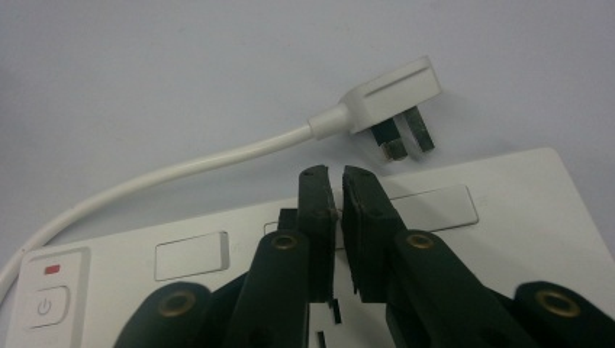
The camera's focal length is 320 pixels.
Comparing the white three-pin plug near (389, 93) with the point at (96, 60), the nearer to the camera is the white three-pin plug near (389, 93).
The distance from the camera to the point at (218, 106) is 0.171 m.
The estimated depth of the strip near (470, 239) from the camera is 0.102 m.
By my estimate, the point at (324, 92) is 0.162 m from the camera.
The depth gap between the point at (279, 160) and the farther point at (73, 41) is 0.061 m.
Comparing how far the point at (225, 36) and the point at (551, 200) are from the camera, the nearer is the point at (551, 200).
